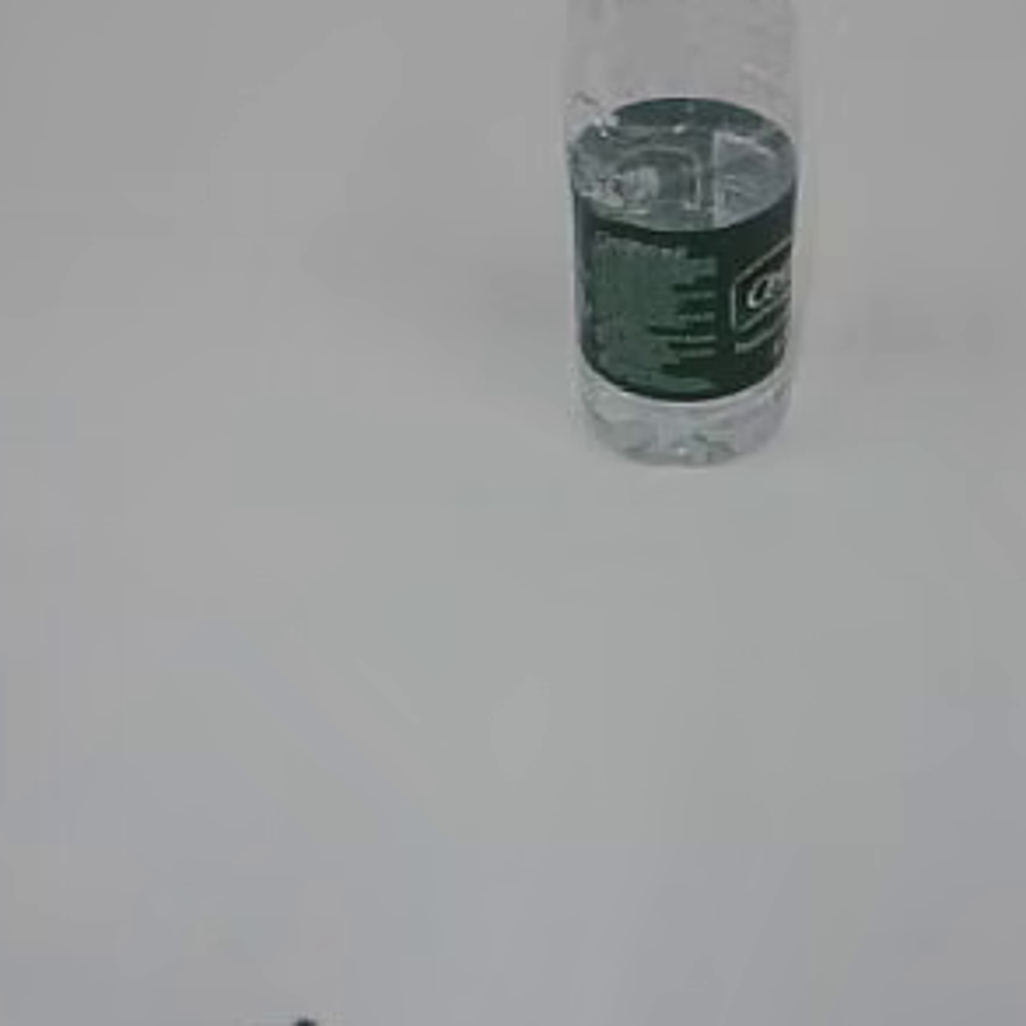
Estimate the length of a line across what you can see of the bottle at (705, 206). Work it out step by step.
Actual size ≈ 5.6 cm
Edge pixels: (572, 206), (796, 206)
Size in pixels = 796 - 572 = 224 px
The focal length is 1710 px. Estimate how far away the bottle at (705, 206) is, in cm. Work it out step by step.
Depth = focal length · actual size / size in pixels = 1710 · 5.6 / 224 = 42.8 cm
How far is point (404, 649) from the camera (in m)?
0.442
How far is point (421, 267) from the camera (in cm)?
53.9
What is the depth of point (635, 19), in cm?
40.1
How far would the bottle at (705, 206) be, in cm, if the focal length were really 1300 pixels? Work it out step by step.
Depth = focal length · actual size / size in pixels = 1300 · 5.6 / 224 = 32.5 cm
